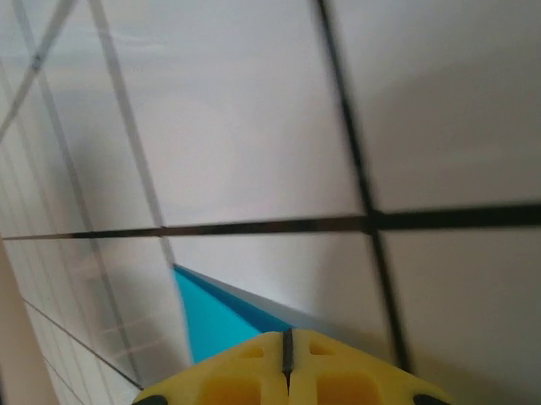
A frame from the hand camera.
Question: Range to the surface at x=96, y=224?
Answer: About 21.9cm.

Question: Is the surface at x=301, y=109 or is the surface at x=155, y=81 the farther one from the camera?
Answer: The surface at x=155, y=81.

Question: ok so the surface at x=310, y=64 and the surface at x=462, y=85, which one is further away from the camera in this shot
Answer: The surface at x=310, y=64.

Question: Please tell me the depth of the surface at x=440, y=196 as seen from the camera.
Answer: About 6.6cm.

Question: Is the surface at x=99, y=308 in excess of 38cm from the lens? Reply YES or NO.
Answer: NO.

